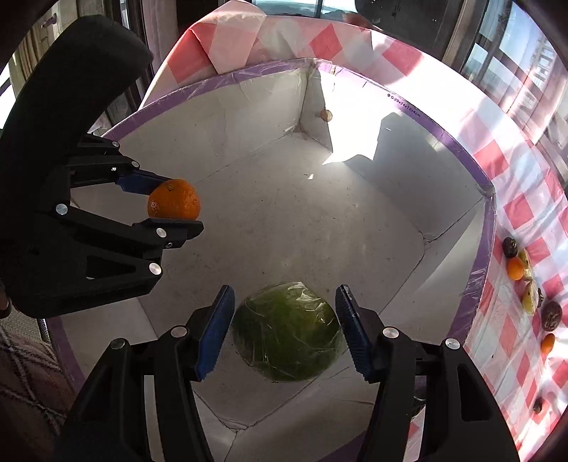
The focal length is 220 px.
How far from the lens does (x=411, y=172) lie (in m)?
0.203

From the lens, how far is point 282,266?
20.3 cm

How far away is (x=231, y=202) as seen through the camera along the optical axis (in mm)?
232

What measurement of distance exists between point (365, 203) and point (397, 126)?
0.318ft

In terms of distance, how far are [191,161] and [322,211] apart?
153 mm

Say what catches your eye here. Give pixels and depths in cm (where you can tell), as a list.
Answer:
- green wrapped fruit [287,331]: 8.2 cm
- checked tabletop [514,213]

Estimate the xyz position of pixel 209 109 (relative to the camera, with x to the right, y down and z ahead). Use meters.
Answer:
(-0.072, -0.122, 0.177)

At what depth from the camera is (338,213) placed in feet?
0.763

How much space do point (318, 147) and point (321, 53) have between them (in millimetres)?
145

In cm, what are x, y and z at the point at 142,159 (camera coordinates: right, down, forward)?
(-13.4, -7.3, 16.6)

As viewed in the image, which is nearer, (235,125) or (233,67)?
(233,67)

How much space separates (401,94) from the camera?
263 mm

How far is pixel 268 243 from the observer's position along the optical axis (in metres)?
0.213

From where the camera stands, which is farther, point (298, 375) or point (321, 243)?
point (321, 243)

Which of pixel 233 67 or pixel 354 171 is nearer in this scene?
pixel 233 67

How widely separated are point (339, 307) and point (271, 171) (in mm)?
191

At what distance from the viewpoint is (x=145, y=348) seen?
0.066 m

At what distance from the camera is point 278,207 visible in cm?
23.2
